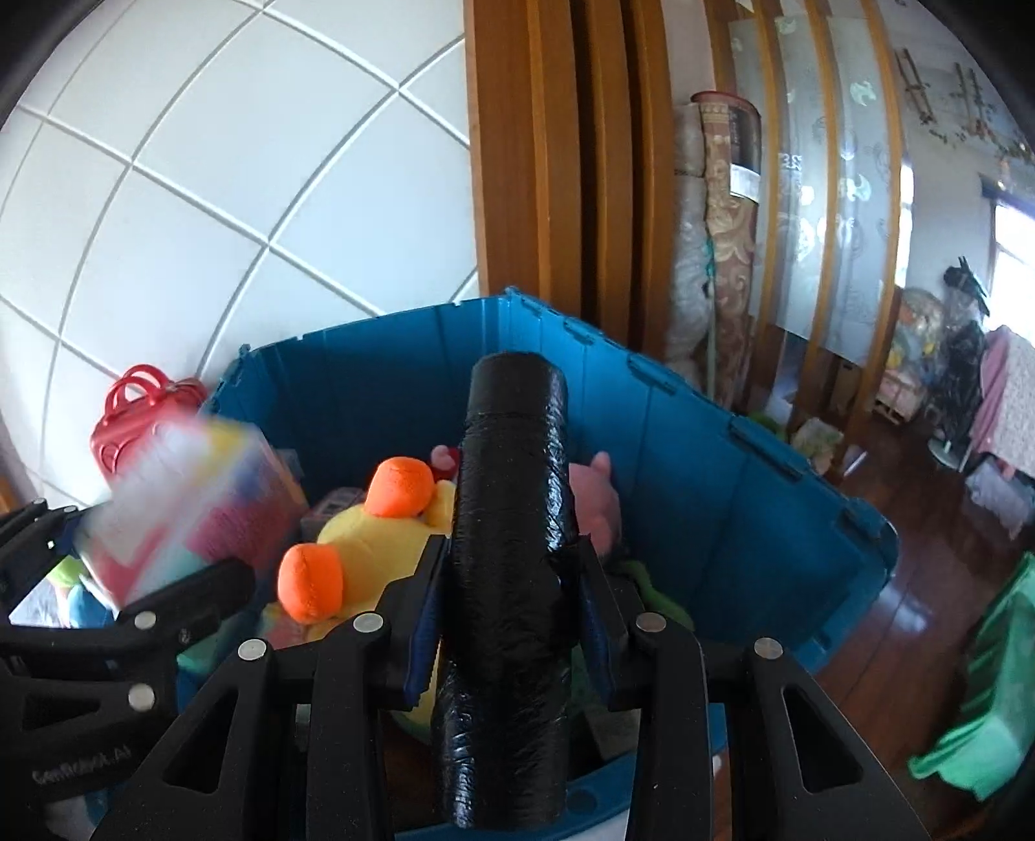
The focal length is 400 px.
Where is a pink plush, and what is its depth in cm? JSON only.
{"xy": [598, 512], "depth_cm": 33.6}
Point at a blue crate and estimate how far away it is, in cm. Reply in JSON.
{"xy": [735, 526], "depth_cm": 23.4}
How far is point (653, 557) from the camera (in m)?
0.329
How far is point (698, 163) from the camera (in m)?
0.791
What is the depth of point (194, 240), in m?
0.528
